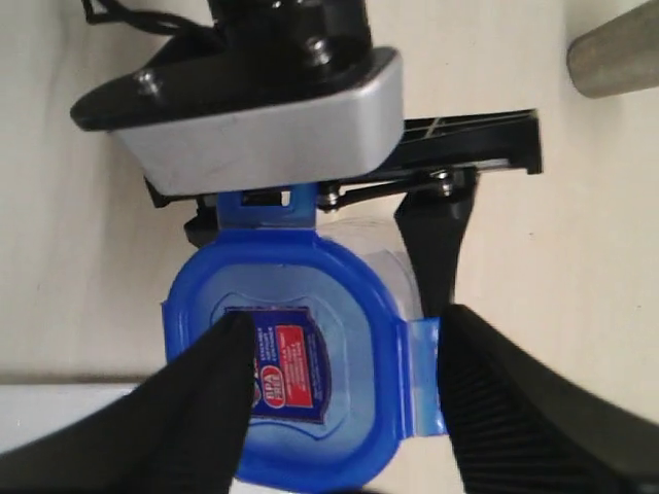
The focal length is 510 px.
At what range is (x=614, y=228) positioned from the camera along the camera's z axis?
0.506 metres

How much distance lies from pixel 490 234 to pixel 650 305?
233mm

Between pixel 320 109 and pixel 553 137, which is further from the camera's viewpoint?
pixel 553 137

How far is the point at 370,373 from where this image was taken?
0.483 feet

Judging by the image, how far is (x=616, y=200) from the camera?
511mm

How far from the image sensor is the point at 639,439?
6.3cm

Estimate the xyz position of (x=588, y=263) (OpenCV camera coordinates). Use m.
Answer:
(0.245, 0.034, 0.482)

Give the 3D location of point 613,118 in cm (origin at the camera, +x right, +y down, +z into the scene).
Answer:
(28.8, -11.0, 51.8)

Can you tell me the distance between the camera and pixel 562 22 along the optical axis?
1.612ft

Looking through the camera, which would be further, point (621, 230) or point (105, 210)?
point (621, 230)

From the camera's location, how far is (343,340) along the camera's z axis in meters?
0.148

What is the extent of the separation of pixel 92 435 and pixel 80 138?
0.251 meters

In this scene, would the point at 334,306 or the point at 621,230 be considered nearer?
the point at 334,306

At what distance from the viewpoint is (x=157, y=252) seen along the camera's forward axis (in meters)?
0.295

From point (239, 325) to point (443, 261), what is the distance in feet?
0.305

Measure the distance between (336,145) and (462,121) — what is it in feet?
0.225

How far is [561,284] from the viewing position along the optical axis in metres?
0.463

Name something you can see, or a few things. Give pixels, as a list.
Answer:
- container [391, 257]
